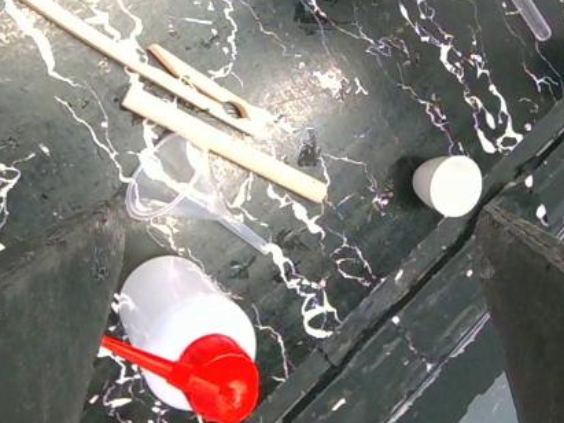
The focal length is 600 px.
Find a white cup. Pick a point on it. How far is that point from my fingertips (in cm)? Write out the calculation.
Where the fingertips would meet: pixel (296, 214), depth ≈ 14.9 cm
White cup: pixel (448, 177), depth ≈ 43.3 cm
Forward = object depth - fingertip depth = 43.3 - 14.9 = 28.4 cm
Right of the fingertips ≈ 10.6 cm
Down from the fingertips ≈ 0.8 cm
Straight-line distance = √(forward² + right² + down²) = √(28.4² + 10.6² + 0.8²) = 30.3 cm
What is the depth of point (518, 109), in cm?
50.6
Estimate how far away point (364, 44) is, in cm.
44.0
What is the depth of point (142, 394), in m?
0.39
